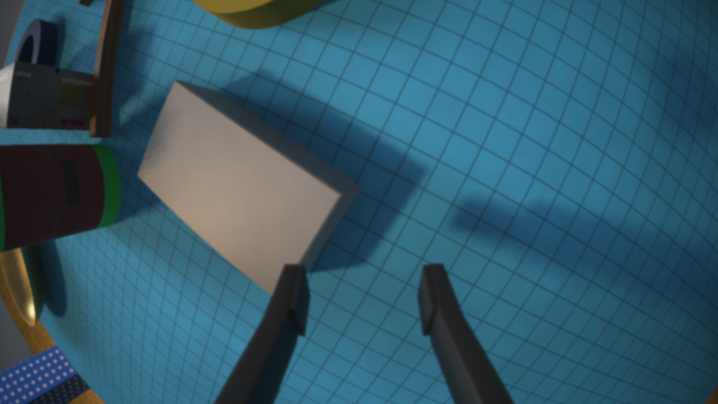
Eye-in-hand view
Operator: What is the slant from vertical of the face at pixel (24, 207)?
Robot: 0 deg
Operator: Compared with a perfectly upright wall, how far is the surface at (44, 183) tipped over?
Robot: 0 deg
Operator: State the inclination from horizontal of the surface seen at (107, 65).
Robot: 90 deg
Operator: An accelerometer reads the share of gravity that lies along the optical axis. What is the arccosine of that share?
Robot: 14 deg
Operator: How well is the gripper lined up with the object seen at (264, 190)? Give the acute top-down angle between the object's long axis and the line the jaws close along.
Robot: 33 deg
